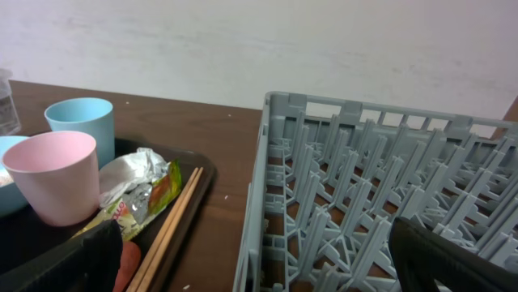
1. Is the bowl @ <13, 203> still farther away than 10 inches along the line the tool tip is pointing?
No.
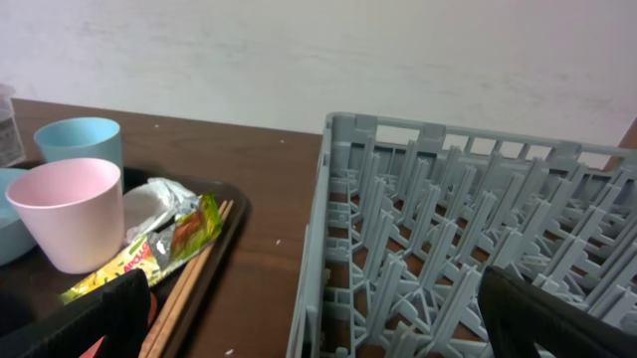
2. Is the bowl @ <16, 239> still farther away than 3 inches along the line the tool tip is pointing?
Yes.
